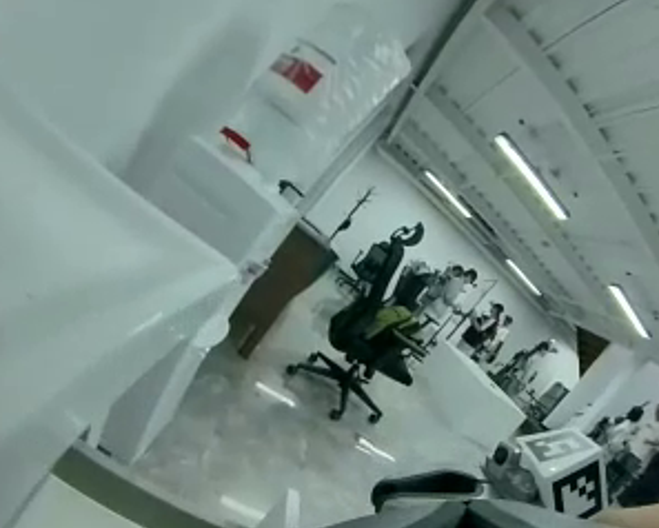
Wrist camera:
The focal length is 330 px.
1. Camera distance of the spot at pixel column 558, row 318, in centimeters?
434.5 centimeters
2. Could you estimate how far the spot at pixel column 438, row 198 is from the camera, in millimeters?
5185 millimeters
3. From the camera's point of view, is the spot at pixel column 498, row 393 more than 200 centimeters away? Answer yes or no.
Yes
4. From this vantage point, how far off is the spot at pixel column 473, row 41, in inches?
109.4 inches
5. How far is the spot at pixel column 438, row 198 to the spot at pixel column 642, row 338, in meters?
4.045 meters
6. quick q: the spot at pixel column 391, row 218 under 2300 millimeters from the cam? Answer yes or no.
No
